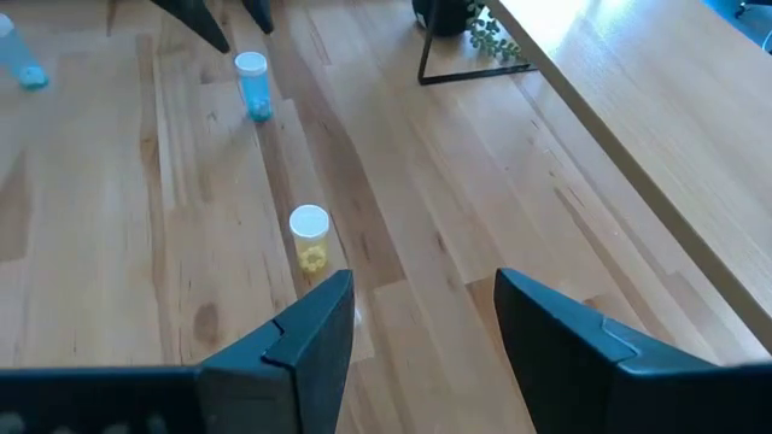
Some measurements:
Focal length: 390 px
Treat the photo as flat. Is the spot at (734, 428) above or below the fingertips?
Below.

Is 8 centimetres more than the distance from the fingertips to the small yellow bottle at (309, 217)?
No.

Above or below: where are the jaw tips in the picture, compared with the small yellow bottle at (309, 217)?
Below.

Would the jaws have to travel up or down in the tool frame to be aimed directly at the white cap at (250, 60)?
Up.

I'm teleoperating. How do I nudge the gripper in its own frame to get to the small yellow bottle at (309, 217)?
Left: 6.9 centimetres, down: 3.8 centimetres, forward: 15.4 centimetres.

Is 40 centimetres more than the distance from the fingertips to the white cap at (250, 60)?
Yes.

